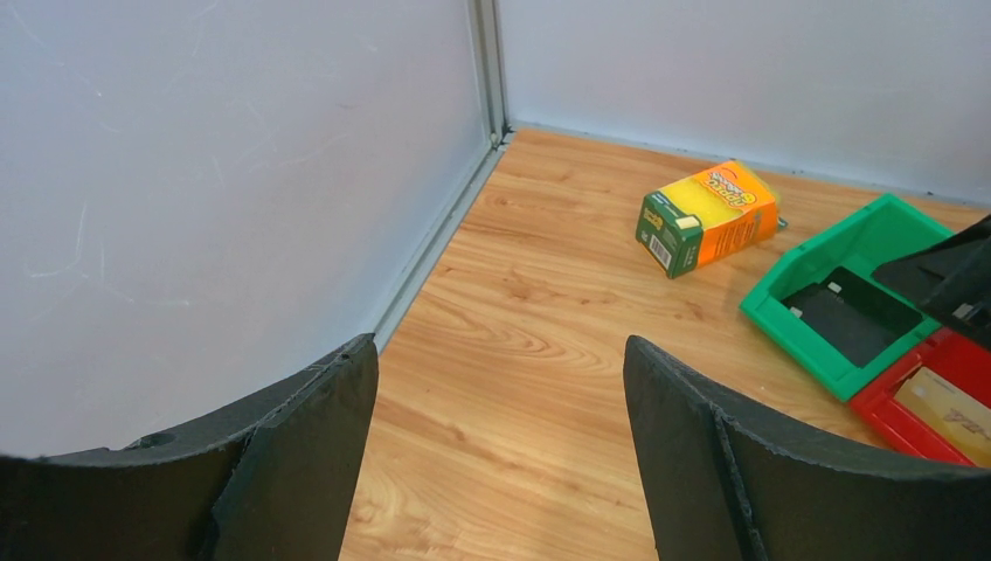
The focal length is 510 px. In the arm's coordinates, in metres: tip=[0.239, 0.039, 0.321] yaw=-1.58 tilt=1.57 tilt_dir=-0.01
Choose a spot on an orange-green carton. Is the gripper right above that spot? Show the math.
Orange-green carton: at (708, 216)
Going straight down, the gripper lands at: (537, 559)
Error right in the picture ≈ 0.185 m
Error up in the picture ≈ 0.293 m
Picture right, in the arm's axes = (cos(yaw), sin(yaw)) = (cos(-1.58), sin(-1.58)) = (-0.009, -1.000)
Picture up, in the arm's axes = (-sin(yaw), cos(yaw)) = (1.000, -0.009)
Move = error right × picture right + error up × picture up = 0.185 × (-0.009, -1.000) + 0.293 × (1.000, -0.009) = (0.291, -0.188) m
Goal = tip + move = (0.239, 0.039) + (0.291, -0.188) = (0.530, -0.149) m
Distance to move = √(0.291² + (-0.188)²) = 0.346 m
Lined up (within 0.02 m)? 0.346 ≥ 0.02, so no
